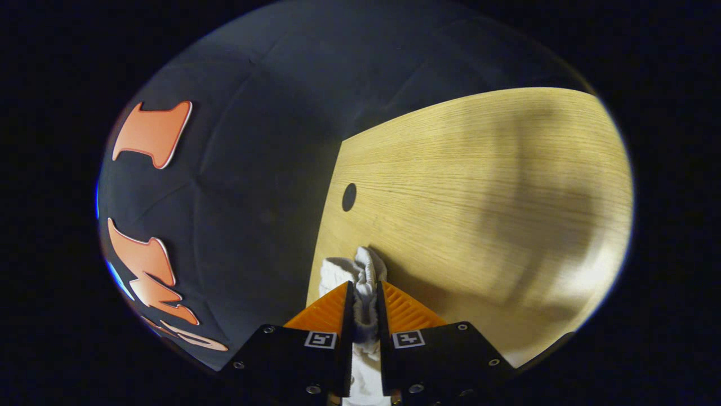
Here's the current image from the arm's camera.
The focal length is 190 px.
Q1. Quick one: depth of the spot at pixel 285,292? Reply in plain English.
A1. I'd estimate 447 mm.

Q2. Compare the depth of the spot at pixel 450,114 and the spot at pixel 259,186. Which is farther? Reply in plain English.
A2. The spot at pixel 259,186 is the farther one.

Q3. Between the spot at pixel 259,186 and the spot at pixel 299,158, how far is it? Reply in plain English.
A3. It comes to 111 mm.

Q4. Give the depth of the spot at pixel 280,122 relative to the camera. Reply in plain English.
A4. That's 321 mm.

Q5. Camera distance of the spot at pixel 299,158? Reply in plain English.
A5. It's about 378 mm away.

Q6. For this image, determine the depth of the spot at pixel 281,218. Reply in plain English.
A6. The camera is 396 mm from the spot at pixel 281,218.

